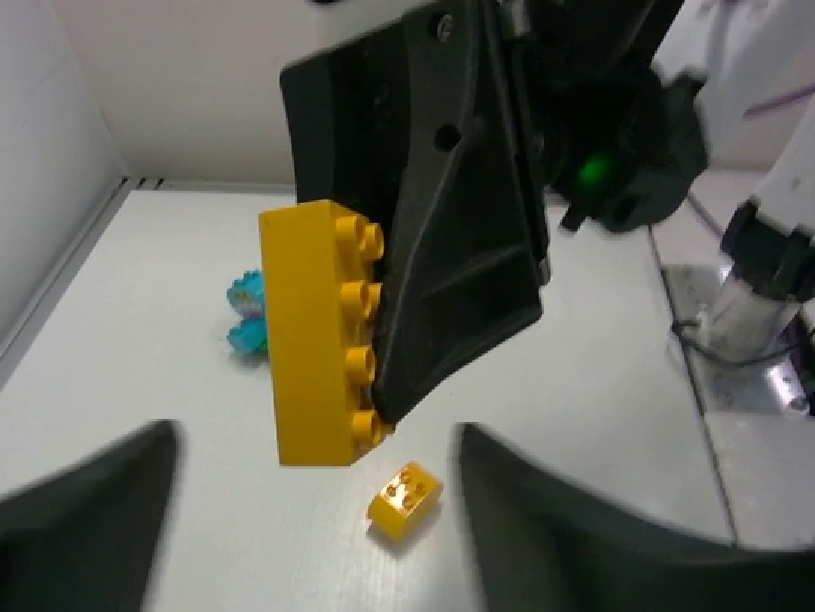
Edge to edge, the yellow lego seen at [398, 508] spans 39 mm.
